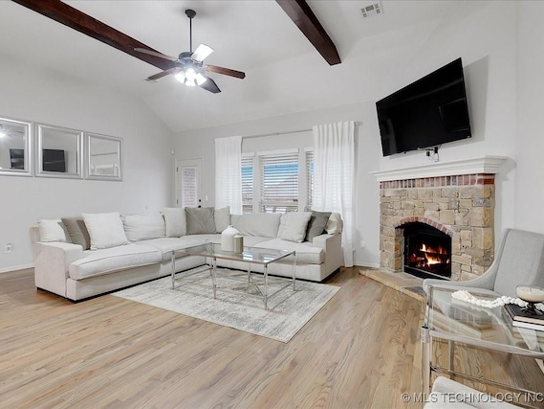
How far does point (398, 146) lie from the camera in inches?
157

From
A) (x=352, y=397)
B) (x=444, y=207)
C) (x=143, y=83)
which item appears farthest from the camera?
(x=143, y=83)

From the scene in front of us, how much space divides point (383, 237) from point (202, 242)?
2757 millimetres

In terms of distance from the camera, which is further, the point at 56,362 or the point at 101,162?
the point at 101,162

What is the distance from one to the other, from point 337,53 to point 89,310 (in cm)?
442

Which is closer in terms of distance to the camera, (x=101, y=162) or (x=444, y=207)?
(x=444, y=207)

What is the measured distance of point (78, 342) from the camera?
226 centimetres

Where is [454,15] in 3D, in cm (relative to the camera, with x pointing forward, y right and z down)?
(331, 210, -216)

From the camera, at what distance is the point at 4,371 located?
1.88m

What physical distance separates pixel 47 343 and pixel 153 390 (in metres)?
1.20

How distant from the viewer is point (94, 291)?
3233mm

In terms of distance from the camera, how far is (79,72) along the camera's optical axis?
16.4 feet

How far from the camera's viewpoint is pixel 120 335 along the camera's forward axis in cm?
238

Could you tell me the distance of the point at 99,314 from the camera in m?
2.81

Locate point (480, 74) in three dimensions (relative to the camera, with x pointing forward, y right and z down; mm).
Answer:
(3037, 2197, -1370)

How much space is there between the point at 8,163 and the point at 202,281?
3595 mm

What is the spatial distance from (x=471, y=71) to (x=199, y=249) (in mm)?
3749

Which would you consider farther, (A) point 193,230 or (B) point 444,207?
(A) point 193,230

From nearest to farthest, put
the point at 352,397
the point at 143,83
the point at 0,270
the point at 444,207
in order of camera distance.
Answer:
the point at 352,397 < the point at 444,207 < the point at 0,270 < the point at 143,83

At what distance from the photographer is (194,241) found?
4.39 meters

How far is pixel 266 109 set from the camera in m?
5.56

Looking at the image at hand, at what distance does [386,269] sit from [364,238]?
0.68 meters

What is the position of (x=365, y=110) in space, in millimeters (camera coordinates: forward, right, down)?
(4673, 1525, -1525)
